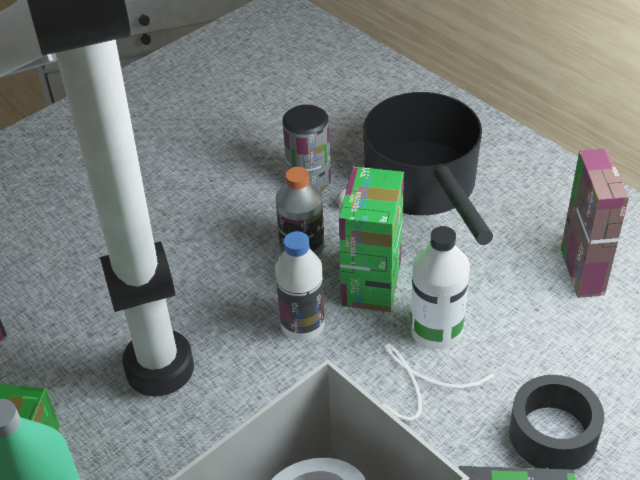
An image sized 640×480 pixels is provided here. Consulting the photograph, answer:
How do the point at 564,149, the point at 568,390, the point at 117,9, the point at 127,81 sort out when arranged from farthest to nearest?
the point at 127,81 → the point at 564,149 → the point at 568,390 → the point at 117,9

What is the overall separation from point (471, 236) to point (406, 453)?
470 mm

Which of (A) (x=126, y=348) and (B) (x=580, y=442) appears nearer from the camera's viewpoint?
(B) (x=580, y=442)

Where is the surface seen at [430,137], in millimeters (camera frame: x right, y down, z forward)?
(170, -158, 1581)

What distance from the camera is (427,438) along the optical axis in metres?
1.22

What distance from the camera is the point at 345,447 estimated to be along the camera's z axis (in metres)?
1.17

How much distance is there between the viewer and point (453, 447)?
47.48 inches

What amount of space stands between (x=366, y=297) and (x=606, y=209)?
323mm

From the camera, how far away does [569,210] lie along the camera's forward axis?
4.467ft

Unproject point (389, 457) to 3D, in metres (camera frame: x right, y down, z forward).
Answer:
(0.074, 0.231, 1.090)

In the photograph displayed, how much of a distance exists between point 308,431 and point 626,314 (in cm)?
47.3

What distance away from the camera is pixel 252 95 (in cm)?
169.2

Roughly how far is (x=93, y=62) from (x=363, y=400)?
0.45 metres

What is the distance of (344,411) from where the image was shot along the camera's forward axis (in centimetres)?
111.8

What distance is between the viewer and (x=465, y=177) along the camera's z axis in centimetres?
145.6

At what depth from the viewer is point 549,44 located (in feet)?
4.87

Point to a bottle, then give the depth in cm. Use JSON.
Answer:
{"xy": [300, 289], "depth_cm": 125.5}

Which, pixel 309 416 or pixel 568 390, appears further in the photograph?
pixel 568 390
